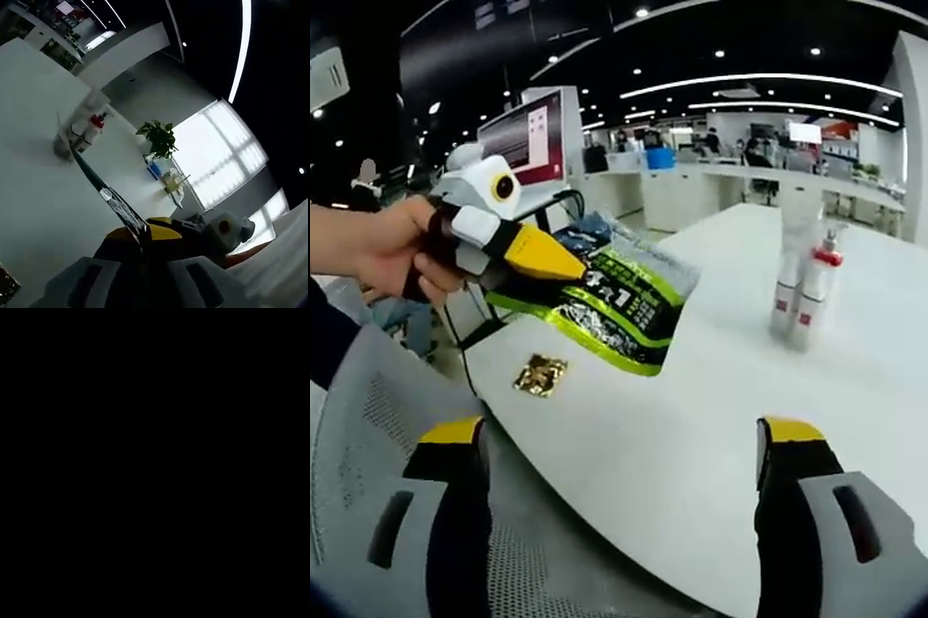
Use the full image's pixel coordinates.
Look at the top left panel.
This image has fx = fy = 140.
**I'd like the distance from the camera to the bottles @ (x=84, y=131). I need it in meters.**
Around 0.289 meters.

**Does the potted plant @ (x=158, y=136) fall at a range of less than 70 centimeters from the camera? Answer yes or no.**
No

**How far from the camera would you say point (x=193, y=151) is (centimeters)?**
About 250.9 centimeters.

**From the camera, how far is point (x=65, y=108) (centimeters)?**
Depth: 43.2 centimeters.

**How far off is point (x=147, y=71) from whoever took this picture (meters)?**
Roughly 2.996 meters.

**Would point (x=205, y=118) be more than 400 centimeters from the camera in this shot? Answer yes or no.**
No

